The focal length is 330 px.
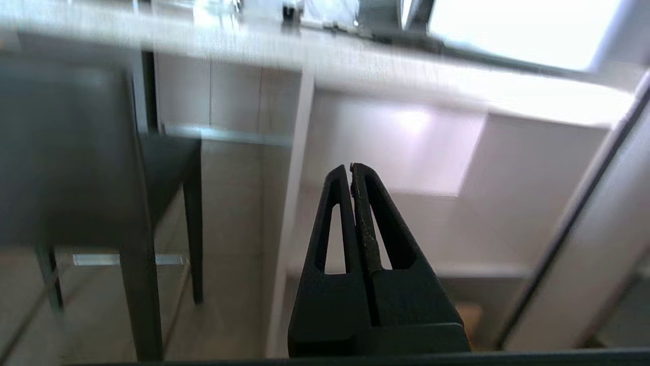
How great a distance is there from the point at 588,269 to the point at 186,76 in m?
2.187

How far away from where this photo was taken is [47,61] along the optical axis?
0.333 metres

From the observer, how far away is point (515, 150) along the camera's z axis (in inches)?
31.98

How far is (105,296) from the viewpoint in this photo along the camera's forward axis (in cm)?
100.5

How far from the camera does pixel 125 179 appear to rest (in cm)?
40.9

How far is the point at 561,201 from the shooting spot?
68.5 centimetres

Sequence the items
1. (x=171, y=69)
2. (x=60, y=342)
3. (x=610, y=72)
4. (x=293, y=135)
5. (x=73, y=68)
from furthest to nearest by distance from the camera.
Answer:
(x=171, y=69) → (x=60, y=342) → (x=610, y=72) → (x=293, y=135) → (x=73, y=68)

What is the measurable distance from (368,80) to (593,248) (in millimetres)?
563

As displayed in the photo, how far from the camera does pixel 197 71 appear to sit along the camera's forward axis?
6.768 feet

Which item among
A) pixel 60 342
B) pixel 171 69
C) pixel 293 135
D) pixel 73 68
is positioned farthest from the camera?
pixel 171 69

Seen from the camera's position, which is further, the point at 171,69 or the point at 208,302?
the point at 171,69

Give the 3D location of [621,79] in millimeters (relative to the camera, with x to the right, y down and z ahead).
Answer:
(558, -202, 618)

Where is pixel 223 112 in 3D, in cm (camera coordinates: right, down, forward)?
(-71.9, -49.3, 221.3)

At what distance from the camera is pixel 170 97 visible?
2110mm

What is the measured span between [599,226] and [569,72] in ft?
1.007

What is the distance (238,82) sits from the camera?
213.6 centimetres

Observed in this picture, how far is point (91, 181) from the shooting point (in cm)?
40.1

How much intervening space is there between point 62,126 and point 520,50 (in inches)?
26.48

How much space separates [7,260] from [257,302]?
84.4cm

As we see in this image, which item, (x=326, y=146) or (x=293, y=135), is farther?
(x=326, y=146)

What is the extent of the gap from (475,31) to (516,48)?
8.9 cm

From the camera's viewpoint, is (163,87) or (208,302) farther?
(163,87)

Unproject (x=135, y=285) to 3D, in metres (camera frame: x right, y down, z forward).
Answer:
(-0.297, 0.155, 0.494)
